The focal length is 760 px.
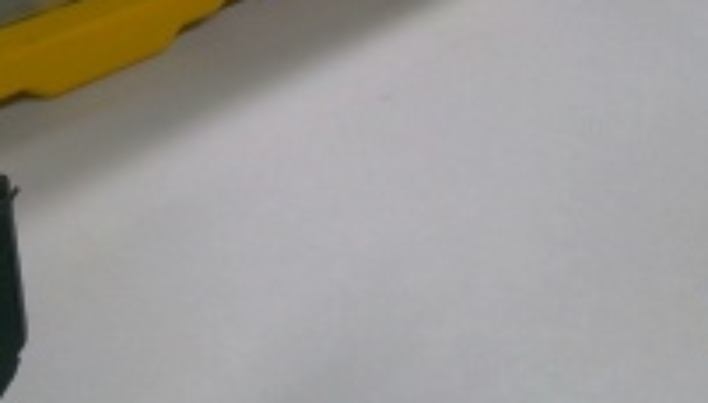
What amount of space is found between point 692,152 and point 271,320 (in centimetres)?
16.8

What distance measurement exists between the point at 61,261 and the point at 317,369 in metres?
0.08

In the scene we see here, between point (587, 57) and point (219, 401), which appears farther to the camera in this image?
point (587, 57)

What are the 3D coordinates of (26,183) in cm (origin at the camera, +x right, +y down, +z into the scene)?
(-10.0, -0.5, 22.4)

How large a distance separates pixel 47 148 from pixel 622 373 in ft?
0.59

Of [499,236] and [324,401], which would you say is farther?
[499,236]

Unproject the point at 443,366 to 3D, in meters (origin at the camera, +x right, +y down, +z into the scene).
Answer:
(0.022, 0.042, 0.200)

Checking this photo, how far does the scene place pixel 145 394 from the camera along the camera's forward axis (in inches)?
7.15

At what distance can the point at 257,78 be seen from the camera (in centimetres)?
27.6

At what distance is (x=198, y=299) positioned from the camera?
8.02 inches

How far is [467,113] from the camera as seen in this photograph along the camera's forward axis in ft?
0.91

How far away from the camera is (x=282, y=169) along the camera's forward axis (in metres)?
0.24

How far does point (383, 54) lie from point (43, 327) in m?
0.17

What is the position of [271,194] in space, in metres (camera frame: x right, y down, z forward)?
(-0.026, -0.002, 0.235)

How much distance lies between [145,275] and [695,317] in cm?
15.5

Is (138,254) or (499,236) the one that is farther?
(499,236)

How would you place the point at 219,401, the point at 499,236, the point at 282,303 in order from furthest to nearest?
the point at 499,236
the point at 282,303
the point at 219,401

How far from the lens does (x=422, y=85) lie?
0.941 feet

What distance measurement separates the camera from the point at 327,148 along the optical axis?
0.25 meters

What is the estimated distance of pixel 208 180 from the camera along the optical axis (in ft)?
0.77

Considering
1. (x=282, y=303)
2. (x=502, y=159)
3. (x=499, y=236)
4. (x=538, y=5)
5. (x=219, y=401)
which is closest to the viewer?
(x=219, y=401)

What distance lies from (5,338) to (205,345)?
4.30 inches

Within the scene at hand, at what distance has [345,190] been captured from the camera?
241 mm
